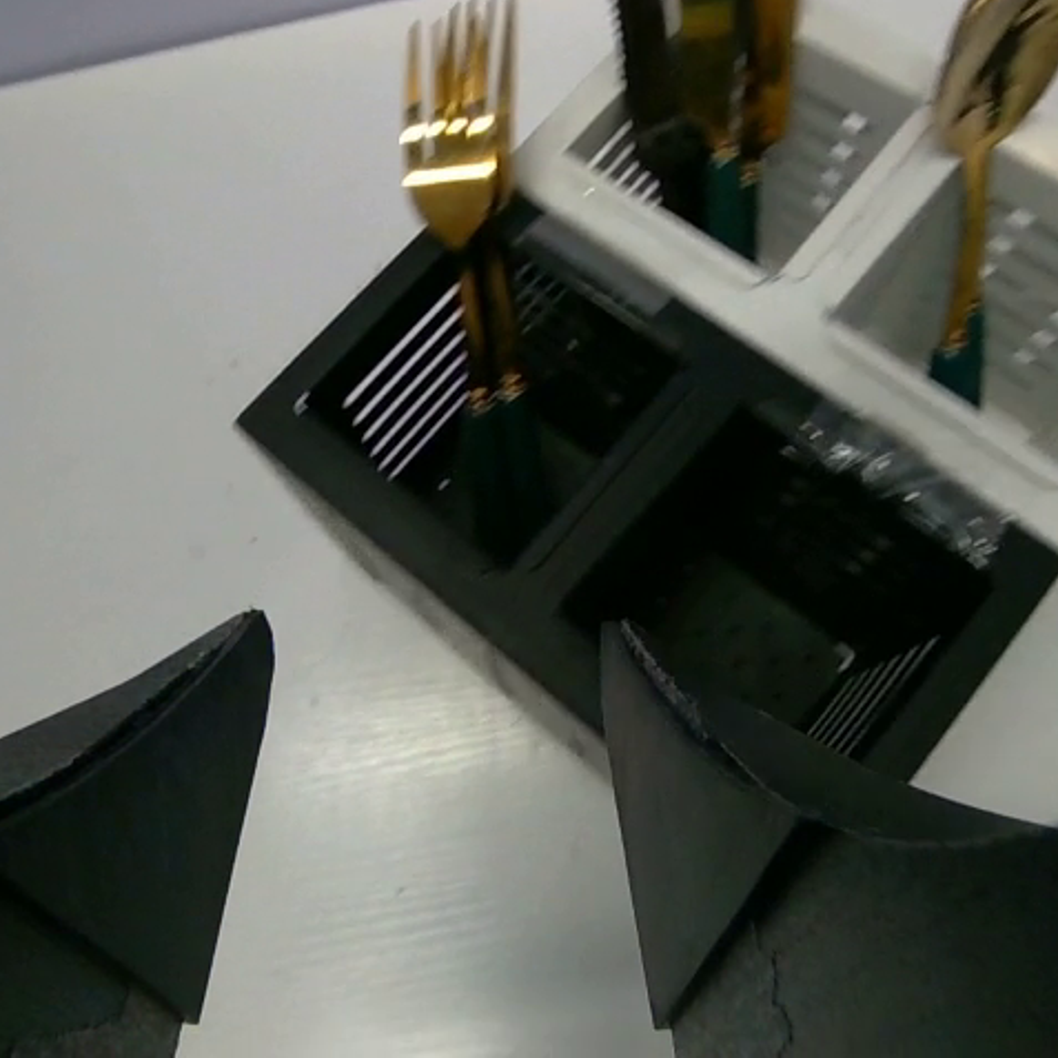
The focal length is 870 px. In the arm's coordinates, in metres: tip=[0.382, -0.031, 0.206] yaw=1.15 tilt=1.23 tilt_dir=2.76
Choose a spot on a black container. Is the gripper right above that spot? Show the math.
Black container: at (788, 586)
Spot straight below the gripper: (510, 752)
Offset right in the image ≈ 0.100 m
Offset up in the image ≈ 0.053 m
Image right, in the arm's axes = (cos(yaw), sin(yaw)) = (cos(1.15), sin(1.15)) = (0.408, 0.913)
Image up, in the arm's axes = (-sin(yaw), cos(yaw)) = (-0.913, 0.408)
Move = offset right × image right + offset up × image up = 0.100 × (0.408, 0.913) + 0.053 × (-0.913, 0.408) = (-0.008, 0.113) m
New position = tip + move = (0.382, -0.031) + (-0.008, 0.113) = (0.374, 0.082) m
Length of the move = √((-0.008)² + 0.113²) = 0.113 m
Lined up (within 0.02 m)? 0.113 ≥ 0.02, so no
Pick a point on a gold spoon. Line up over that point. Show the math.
Gold spoon: at (1010, 47)
Spot straight below the gripper: (510, 752)
Offset right in the image ≈ 0.137 m
Offset up in the image ≈ 0.156 m
Image right, in the arm's axes = (cos(yaw), sin(yaw)) = (cos(1.15), sin(1.15)) = (0.408, 0.913)
Image up, in the arm's axes = (-sin(yaw), cos(yaw)) = (-0.913, 0.408)
Move = offset right × image right + offset up × image up = 0.137 × (0.408, 0.913) + 0.156 × (-0.913, 0.408) = (-0.087, 0.189) m
New position = tip + move = (0.382, -0.031) + (-0.087, 0.189) = (0.295, 0.158) m
Length of the move = √((-0.087)² + 0.189²) = 0.208 m
Lined up before moving (within 0.02 m)? 0.208 ≥ 0.02, so no
